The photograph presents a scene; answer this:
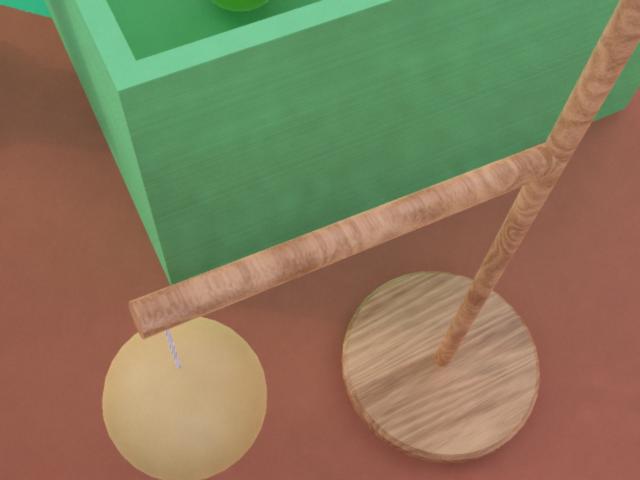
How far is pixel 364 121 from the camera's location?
468 millimetres

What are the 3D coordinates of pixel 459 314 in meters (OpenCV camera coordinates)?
(0.080, 0.043, 0.443)

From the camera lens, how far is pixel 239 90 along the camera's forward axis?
38.8 centimetres

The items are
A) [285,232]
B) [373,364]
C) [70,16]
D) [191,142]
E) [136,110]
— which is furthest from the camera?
[285,232]

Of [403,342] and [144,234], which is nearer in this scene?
[403,342]

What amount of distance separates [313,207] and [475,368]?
154 mm

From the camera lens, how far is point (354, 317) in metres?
0.526

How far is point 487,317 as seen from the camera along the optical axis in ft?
1.737

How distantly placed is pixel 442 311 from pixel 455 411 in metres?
0.070

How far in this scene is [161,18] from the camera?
0.660 meters

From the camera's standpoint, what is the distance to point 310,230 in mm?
559

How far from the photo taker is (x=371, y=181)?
53.9cm

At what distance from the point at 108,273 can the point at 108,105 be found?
5.98 inches

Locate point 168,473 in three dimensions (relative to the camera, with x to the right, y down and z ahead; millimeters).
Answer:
(-58, 90, 295)

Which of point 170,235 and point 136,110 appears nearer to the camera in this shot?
point 136,110

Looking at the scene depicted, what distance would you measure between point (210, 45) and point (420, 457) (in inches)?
11.26

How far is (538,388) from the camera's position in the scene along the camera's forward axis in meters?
0.522
